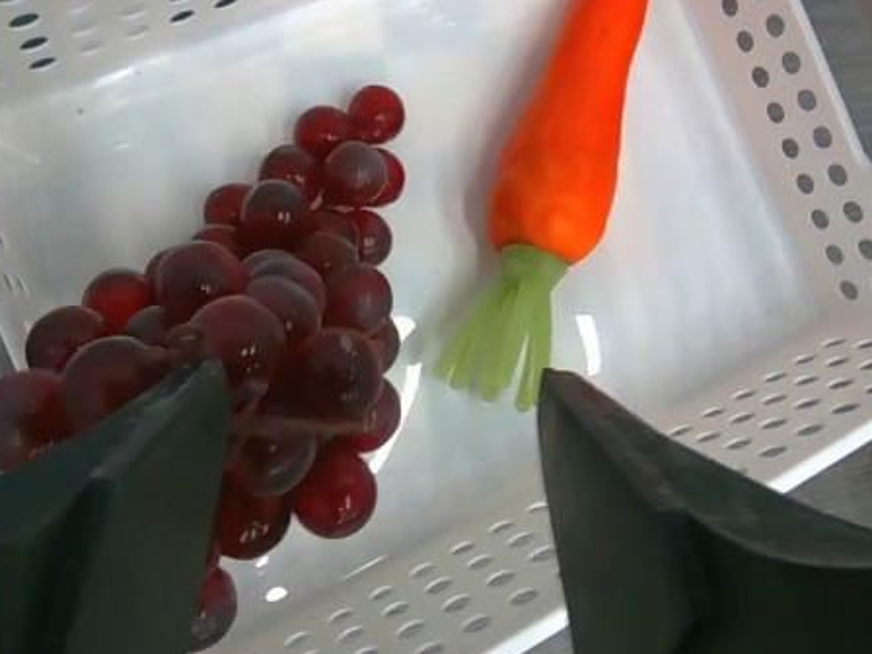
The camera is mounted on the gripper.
Query: If a perception system reported the carrot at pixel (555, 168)'s side relative to the gripper in the camera view without error, which side would it report, right or left?
(A) left
(B) right
Result: B
Query: Would shoving the basket at pixel (74, 74) rightward bring it closer to the middle of the picture?
(A) no
(B) yes
Result: B
